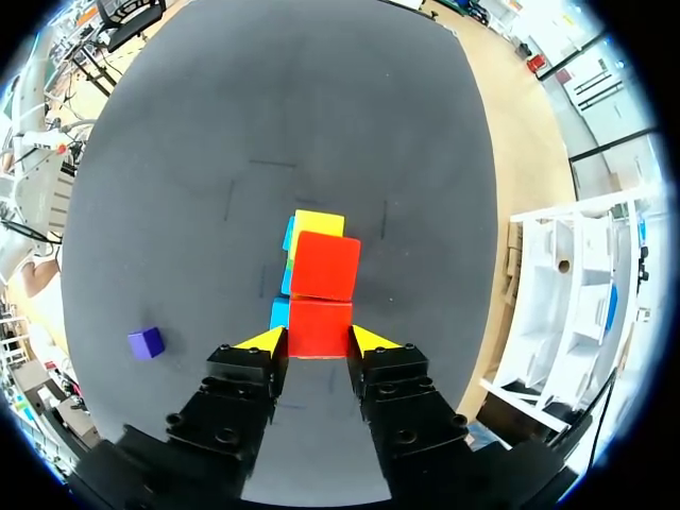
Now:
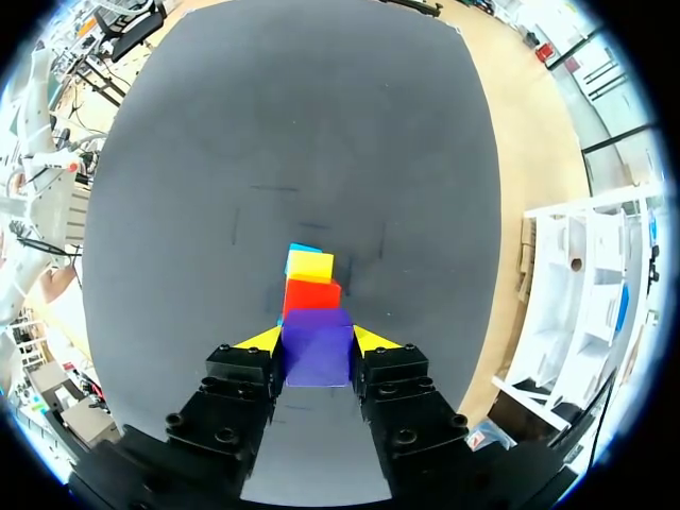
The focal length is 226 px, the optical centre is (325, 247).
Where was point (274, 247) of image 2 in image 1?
[270, 222]
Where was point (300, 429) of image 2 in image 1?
[293, 430]
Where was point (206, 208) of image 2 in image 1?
[198, 183]
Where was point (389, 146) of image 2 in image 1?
[389, 130]
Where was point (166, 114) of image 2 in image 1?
[163, 91]
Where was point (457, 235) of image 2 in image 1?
[456, 220]
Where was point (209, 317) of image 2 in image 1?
[195, 301]
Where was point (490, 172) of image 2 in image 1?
[485, 163]
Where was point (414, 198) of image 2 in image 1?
[414, 180]
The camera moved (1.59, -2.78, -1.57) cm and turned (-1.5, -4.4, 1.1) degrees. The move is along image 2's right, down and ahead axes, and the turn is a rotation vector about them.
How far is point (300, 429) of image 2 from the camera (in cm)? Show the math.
Same point in image 1: (293, 430)
Lens distortion: too large to triangulate
Depth ≈ 23.3 cm
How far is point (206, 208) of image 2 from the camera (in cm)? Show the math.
Same point in image 1: (198, 183)
Lens distortion: too large to triangulate
Depth ≈ 23.4 cm
